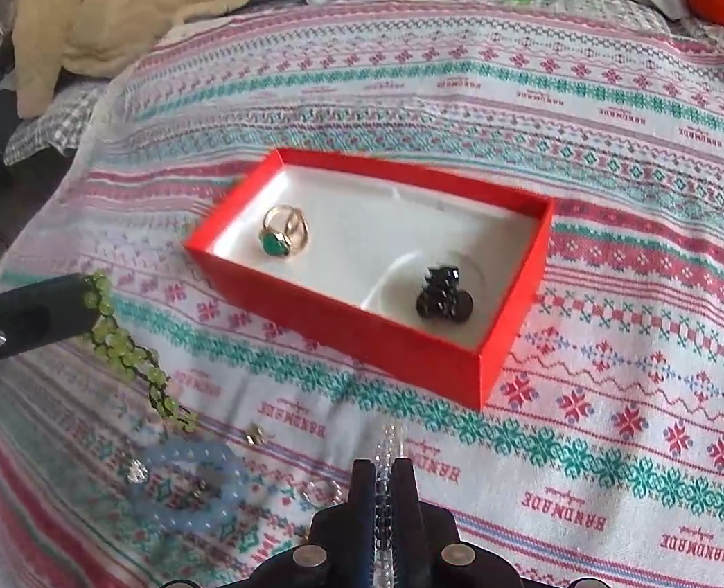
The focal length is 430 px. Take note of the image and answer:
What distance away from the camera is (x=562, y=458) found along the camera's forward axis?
16.4cm

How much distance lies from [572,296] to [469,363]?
0.096 m

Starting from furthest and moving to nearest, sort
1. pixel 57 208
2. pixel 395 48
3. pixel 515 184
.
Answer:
pixel 57 208
pixel 395 48
pixel 515 184

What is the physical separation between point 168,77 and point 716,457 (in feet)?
2.386

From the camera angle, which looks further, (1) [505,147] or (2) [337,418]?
(1) [505,147]

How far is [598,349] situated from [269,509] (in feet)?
0.598

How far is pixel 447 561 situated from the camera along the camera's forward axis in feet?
0.225

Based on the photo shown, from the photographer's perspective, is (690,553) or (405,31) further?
(405,31)

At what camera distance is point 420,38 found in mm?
381

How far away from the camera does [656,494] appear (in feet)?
0.463

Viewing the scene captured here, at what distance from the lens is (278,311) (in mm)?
230

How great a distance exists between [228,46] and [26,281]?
0.388m

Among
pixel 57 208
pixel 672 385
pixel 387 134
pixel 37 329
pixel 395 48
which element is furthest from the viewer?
pixel 57 208

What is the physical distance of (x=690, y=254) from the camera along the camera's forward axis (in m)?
0.200

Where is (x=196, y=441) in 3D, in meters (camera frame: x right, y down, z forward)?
(-0.094, 0.079, 0.216)

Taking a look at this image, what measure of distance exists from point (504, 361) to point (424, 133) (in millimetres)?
179

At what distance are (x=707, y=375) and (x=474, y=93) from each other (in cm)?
27.8

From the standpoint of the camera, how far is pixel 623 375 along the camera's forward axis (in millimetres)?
177

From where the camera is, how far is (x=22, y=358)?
29.6 centimetres

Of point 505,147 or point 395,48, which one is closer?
point 505,147

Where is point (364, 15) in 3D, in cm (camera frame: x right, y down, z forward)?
(-0.2, -33.0, 42.5)

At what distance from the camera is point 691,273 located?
0.629 ft

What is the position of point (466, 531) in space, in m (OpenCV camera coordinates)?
(0.045, 0.101, 0.158)
